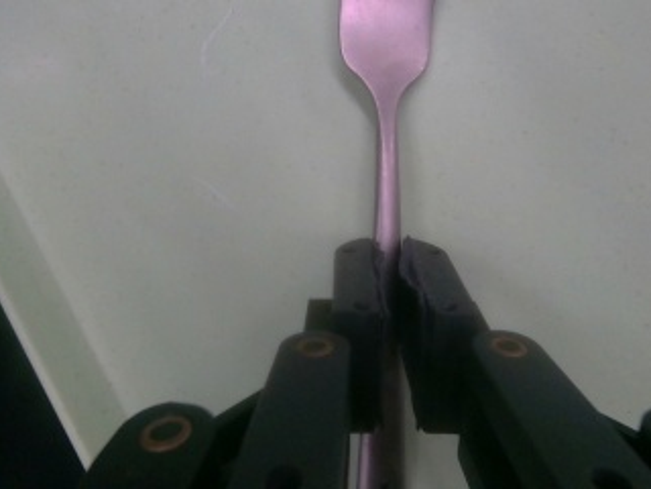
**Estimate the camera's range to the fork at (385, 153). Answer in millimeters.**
about 114 millimeters

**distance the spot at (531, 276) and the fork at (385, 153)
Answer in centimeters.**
about 4.8 centimeters

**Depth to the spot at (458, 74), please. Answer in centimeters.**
about 11.2 centimeters

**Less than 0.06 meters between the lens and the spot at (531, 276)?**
no

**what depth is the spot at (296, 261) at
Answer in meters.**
about 0.121 meters

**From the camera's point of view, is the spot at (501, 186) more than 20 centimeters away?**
no

